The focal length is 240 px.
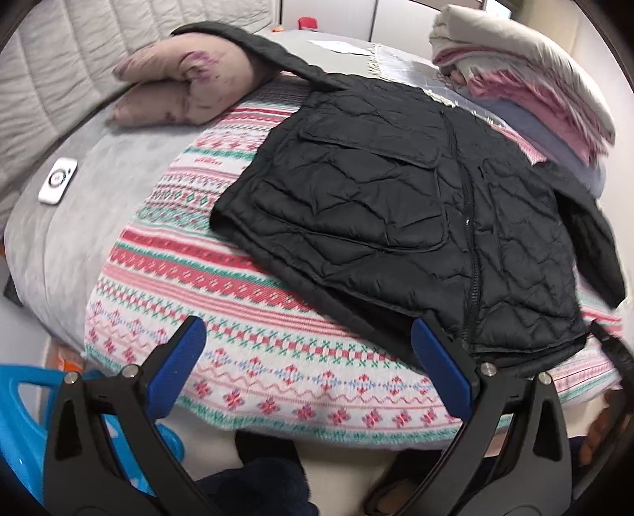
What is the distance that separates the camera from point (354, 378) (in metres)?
0.188

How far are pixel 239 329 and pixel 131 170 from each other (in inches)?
13.59

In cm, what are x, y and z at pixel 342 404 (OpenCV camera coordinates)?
(3.0, 12.8, 17.5)

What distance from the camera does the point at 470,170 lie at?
1.167ft

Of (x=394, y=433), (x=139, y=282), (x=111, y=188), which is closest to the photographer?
(x=394, y=433)

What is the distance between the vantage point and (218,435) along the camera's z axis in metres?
0.157

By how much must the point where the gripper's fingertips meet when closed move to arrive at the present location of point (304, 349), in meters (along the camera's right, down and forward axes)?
(-0.003, 0.050, 0.069)

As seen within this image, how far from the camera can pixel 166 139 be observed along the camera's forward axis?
1.165 feet

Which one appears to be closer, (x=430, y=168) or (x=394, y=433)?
(x=394, y=433)

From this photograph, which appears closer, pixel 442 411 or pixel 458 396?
pixel 458 396

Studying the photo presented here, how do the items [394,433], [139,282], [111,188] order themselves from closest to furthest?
[394,433], [139,282], [111,188]

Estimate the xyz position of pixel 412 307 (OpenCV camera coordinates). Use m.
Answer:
(0.090, 0.047, 0.190)

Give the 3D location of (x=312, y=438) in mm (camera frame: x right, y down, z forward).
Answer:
(4, 154, 159)

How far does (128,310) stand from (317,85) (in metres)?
0.479

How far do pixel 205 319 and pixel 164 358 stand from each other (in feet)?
0.468

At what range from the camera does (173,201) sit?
10.86 inches

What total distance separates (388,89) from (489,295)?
0.528 m

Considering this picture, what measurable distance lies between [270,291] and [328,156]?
18.5cm

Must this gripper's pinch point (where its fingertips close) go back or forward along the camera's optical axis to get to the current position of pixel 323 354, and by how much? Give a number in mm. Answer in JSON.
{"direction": "forward", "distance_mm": 67}

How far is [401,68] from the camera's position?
2.478ft

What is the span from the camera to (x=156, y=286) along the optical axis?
0.729 ft

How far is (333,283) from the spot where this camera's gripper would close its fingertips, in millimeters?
83

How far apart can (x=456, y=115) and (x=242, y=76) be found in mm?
502

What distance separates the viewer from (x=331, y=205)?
0.247 meters

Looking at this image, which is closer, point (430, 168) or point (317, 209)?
point (317, 209)

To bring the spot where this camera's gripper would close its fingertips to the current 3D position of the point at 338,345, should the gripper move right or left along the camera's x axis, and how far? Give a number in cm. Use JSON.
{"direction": "right", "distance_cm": 2.7}

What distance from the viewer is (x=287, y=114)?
408 mm
